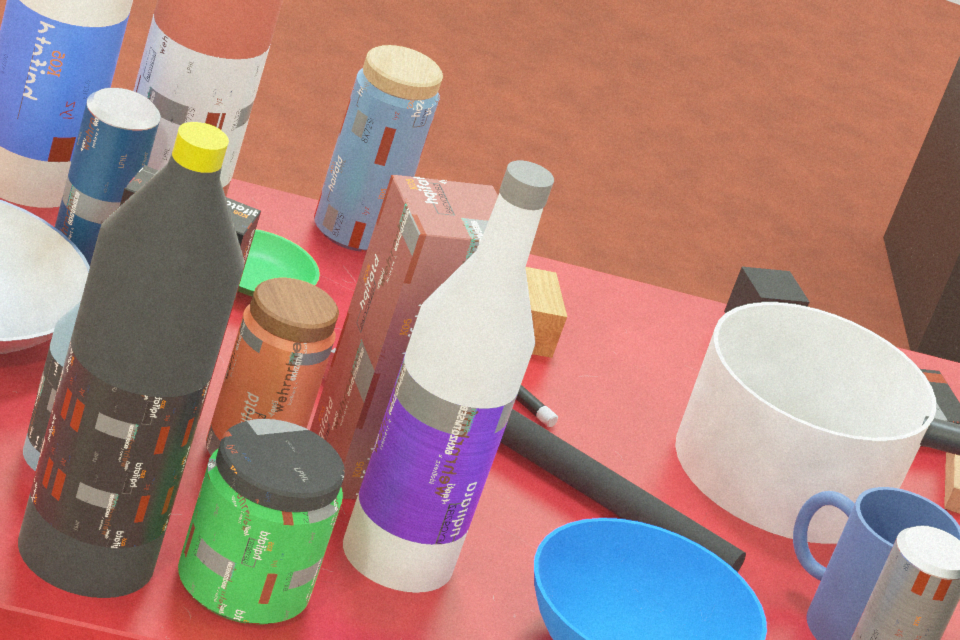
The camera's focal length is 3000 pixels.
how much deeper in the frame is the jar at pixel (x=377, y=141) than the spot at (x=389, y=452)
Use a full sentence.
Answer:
The range offset of the jar at pixel (x=377, y=141) beyond the spot at (x=389, y=452) is 1.1 feet.
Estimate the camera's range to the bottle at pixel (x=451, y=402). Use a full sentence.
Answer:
The image puts the bottle at pixel (x=451, y=402) at a depth of 6.2 feet.
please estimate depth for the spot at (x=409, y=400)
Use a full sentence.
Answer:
The distance between the camera and the spot at (x=409, y=400) comes out to 6.2 feet.
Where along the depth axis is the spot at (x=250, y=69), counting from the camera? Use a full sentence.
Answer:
The distance from the camera to the spot at (x=250, y=69) is 7.2 feet.
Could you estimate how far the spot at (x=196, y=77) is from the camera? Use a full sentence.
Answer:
Looking through the camera, the spot at (x=196, y=77) is about 7.1 feet away.
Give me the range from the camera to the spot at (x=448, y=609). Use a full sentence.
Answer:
The depth of the spot at (x=448, y=609) is 6.4 feet.
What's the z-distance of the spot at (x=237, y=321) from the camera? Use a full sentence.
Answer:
The spot at (x=237, y=321) is at a depth of 7.1 feet.
